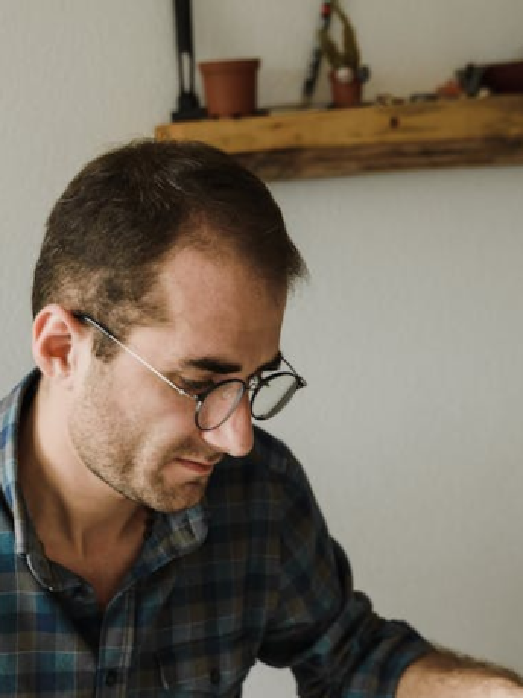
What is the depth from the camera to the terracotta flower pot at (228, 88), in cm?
195.0
